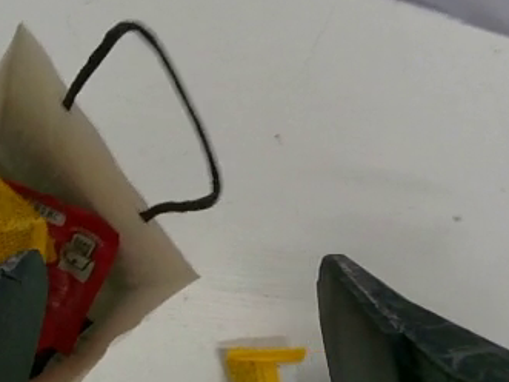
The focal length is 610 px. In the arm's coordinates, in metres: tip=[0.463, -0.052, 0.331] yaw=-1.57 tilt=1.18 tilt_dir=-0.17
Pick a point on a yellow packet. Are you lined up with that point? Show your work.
Yellow packet: at (262, 373)
Going straight down, the gripper lands at: (24, 327)
Offset right in the picture ~ 0.175 m
Offset up in the picture ~ -0.030 m
Picture right, in the arm's axes = (cos(yaw), sin(yaw)) = (cos(-1.57), sin(-1.57)) = (0.001, -1.000)
Picture up, in the arm's axes = (-sin(yaw), cos(yaw)) = (1.000, 0.001)
Move = offset right * picture right + offset up * picture up = 0.175 * (0.001, -1.000) + (-0.030) * (1.000, 0.001) = (-0.030, -0.175) m
Goal = tip + move = (0.463, -0.052) + (-0.030, -0.175) = (0.433, -0.227) m
Distance to move = sqrt((-0.030)**2 + (-0.175)**2) = 0.178 m
Lined up (within 0.02 m)? 0.178 >= 0.02, so no
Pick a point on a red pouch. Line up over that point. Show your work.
Red pouch: at (86, 242)
Going straight down, the gripper lands at: (24, 327)
Offset right in the picture ~ 0.010 m
Offset up in the picture ~ 0.036 m
Picture right, in the arm's axes = (cos(yaw), sin(yaw)) = (cos(-1.57), sin(-1.57)) = (0.001, -1.000)
Picture up, in the arm's axes = (-sin(yaw), cos(yaw)) = (1.000, 0.001)
Move = offset right * picture right + offset up * picture up = 0.010 * (0.001, -1.000) + 0.036 * (1.000, 0.001) = (0.036, -0.010) m
Goal = tip + move = (0.463, -0.052) + (0.036, -0.010) = (0.499, -0.062) m
Distance to move = sqrt(0.036**2 + (-0.010)**2) = 0.037 m
Lined up already (within 0.02 m)? 0.037 >= 0.02, so no
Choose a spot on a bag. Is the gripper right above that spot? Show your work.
Bag: at (25, 131)
Going straight down, the gripper lands at: (24, 327)
Offset right in the picture ~ -0.026 m
Offset up in the picture ~ 0.085 m
Picture right, in the arm's axes = (cos(yaw), sin(yaw)) = (cos(-1.57), sin(-1.57)) = (0.001, -1.000)
Picture up, in the arm's axes = (-sin(yaw), cos(yaw)) = (1.000, 0.001)
Move = offset right * picture right + offset up * picture up = -0.026 * (0.001, -1.000) + 0.085 * (1.000, 0.001) = (0.085, 0.026) m
Goal = tip + move = (0.463, -0.052) + (0.085, 0.026) = (0.548, -0.026) m
Distance to move = sqrt(0.085**2 + 0.026**2) = 0.089 m
Lined up (within 0.02 m)? 0.089 >= 0.02, so no
